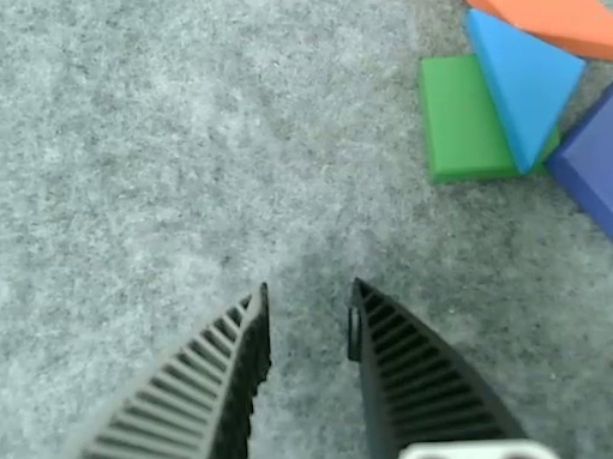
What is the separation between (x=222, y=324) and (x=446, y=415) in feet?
0.165

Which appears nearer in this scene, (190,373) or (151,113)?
(190,373)

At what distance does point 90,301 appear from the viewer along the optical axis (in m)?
0.150

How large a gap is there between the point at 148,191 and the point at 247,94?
0.040 m

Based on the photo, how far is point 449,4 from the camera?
0.161m

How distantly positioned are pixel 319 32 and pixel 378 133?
0.037m

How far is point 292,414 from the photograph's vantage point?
0.453 feet

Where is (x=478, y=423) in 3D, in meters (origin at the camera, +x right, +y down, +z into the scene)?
(0.027, 0.031, 0.085)

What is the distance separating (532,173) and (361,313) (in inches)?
2.63

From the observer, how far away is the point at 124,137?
16.2 centimetres

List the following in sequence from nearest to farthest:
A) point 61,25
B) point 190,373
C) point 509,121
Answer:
point 190,373, point 509,121, point 61,25

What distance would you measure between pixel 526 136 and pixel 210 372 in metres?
0.092

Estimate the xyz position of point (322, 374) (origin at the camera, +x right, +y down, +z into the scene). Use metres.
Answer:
(0.004, 0.038, 0.139)

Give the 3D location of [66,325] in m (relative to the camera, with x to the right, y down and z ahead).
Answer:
(-0.065, 0.026, 0.150)

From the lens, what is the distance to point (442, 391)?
0.093 m

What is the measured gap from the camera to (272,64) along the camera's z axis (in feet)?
0.532

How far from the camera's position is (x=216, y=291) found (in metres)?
0.147

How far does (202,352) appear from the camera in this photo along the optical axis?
0.350 ft

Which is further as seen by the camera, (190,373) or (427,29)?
(427,29)

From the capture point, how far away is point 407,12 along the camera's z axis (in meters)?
0.162

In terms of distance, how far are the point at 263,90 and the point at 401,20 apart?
0.046 m

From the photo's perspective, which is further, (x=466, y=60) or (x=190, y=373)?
(x=466, y=60)

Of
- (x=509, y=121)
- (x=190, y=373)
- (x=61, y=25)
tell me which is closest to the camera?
(x=190, y=373)
